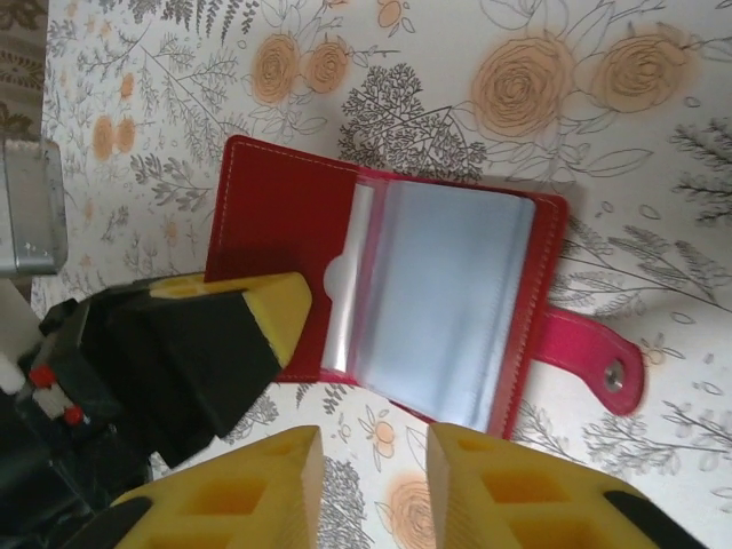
I want to know how far the point at [493, 40] is from the camera.
approximately 182 mm
When you look at this photo, can you tell me which of the two, the point at [44, 396] or the point at [622, 462], is positioned farther away from the camera that took it?
the point at [622, 462]
Measure the straight-line distance from the point at [44, 396] to the point at [660, 446].
approximately 194 mm
Find the depth of the point at [297, 284].
approximately 190 mm
What distance separates the point at [570, 257] from the point at [622, 462]?
approximately 75 mm
Does the gap between the lens and the point at [570, 257] exceed 400 mm? Return a boolean.
false
